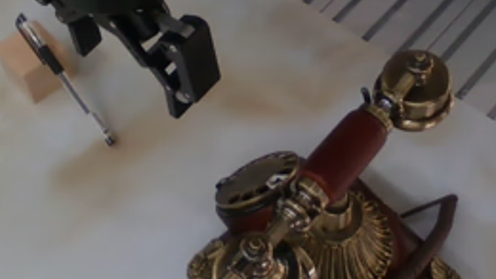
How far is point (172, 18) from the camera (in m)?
0.544
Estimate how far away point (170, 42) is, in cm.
53.6
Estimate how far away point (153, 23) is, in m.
0.547
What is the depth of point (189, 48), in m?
0.544
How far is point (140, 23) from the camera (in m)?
0.548
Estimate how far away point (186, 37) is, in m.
0.537
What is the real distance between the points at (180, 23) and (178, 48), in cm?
1.6
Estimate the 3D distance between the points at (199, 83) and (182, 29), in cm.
4.9
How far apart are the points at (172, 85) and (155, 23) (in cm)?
4.8
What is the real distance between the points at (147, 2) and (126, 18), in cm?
2.4
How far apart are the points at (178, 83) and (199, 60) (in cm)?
3.4
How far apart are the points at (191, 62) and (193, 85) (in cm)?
1.9
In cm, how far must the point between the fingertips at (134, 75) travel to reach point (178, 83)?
7.3
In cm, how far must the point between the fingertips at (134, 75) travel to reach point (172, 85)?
7.4
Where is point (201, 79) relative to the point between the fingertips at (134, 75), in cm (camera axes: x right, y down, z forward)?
5.6, 0.9, -6.8
